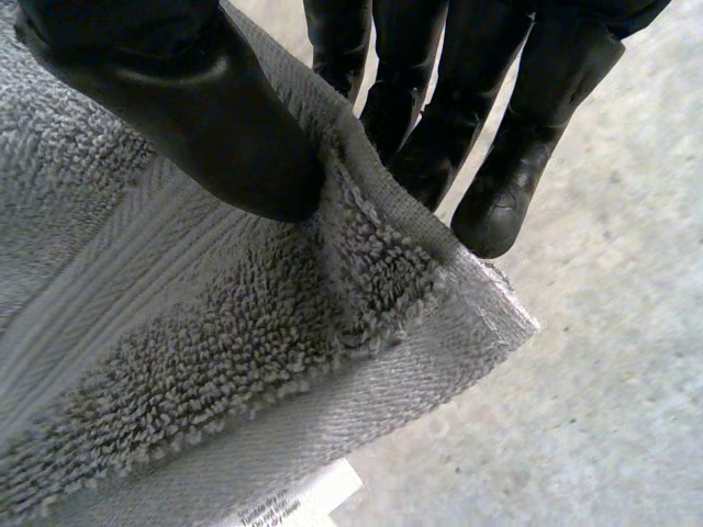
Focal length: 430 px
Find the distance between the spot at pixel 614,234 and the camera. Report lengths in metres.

0.593

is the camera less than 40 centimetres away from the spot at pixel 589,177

No

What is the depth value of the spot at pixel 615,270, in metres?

0.595

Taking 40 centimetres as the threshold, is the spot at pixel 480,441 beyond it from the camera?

Yes

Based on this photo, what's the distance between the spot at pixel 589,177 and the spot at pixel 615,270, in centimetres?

13.4

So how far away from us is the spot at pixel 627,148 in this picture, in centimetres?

58.5

